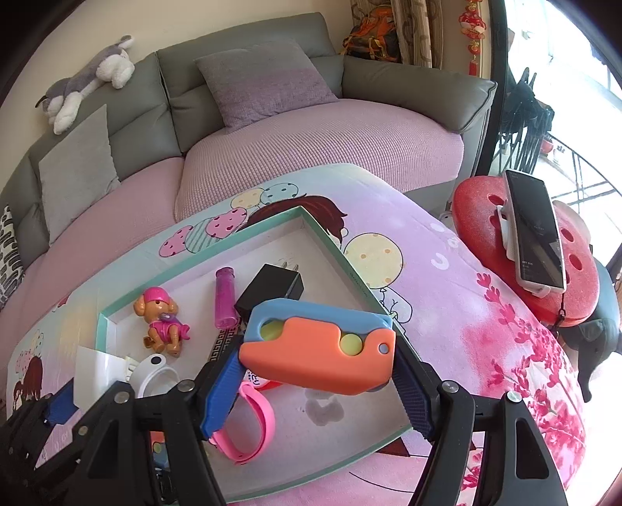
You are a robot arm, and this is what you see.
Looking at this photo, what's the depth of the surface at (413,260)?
0.223 m
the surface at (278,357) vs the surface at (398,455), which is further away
The surface at (398,455)
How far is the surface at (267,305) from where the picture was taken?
0.113 m
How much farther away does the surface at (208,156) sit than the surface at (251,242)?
0.256 m
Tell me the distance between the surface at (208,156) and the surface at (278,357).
0.590 m
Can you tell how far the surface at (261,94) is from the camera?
0.590 m
